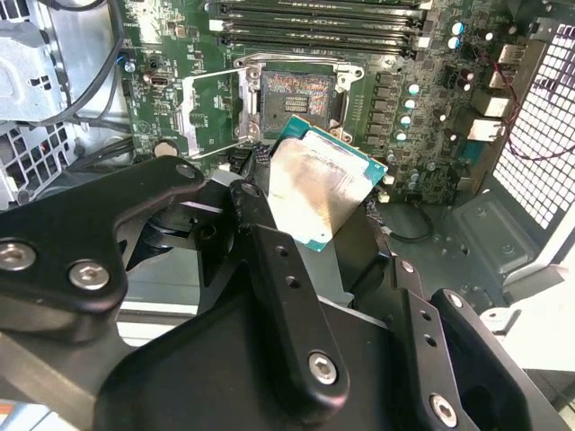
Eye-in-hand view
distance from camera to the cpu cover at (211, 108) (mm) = 300
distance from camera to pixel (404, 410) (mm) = 64
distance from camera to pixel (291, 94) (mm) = 289
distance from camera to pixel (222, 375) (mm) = 60
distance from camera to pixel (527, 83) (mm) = 251
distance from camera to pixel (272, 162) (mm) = 139
